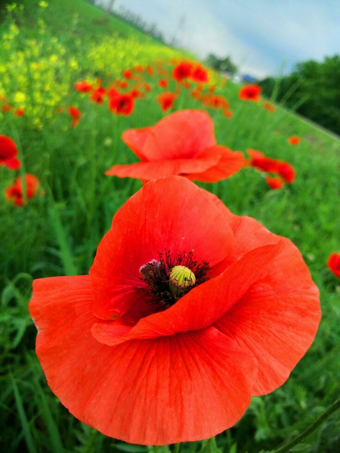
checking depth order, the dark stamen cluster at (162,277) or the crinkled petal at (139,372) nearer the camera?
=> crinkled petal
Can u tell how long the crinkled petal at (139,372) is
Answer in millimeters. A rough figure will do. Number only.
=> 54
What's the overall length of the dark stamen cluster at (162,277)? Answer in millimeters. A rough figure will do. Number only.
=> 21
